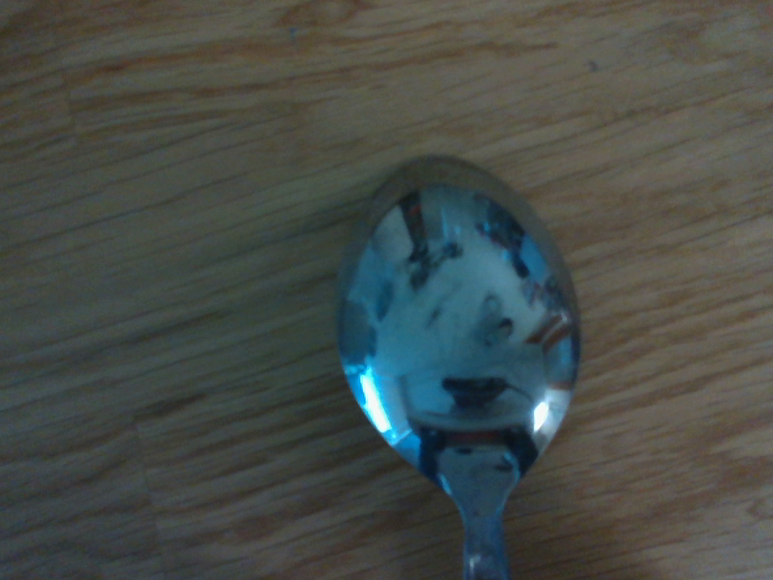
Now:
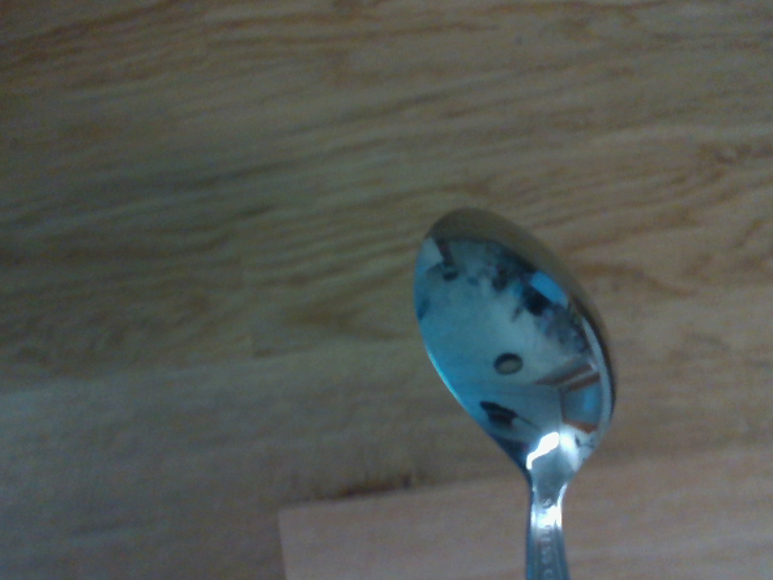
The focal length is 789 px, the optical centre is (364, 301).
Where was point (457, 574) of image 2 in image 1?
out of view
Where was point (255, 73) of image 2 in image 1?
[153, 155]
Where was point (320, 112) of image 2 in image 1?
[271, 214]
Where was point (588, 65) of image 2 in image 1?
[709, 100]
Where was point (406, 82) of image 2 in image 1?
[411, 151]
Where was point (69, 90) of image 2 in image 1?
out of view
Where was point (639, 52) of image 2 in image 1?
out of view
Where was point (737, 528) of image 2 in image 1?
out of view
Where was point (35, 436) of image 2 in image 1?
out of view
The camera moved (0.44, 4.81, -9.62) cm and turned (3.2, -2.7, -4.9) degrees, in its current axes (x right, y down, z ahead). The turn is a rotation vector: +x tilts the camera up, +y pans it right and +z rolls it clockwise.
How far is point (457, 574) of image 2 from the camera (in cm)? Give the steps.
In image 1: out of view, so can't triangulate
Estimated depth ~ 22.5 cm
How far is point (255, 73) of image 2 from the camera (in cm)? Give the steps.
In image 1: (153, 155)
Lens distortion: small
With the camera's turn undone = (153, 155) rotated by (-3.2, 2.7, 4.9) degrees = (205, 186)
Shift in y = 186 - 73 = 113 px
Pixels from centre = 186 - 301 = -115 px
Depth = (focal length * move down - pixels from centre * move ahead) / shift = (789 * 4.81 - (-115) * (-9.62)) / 113 = (3795.09 - 1106.3) / 113 = 2688.79 / 113 = 23.8 cm
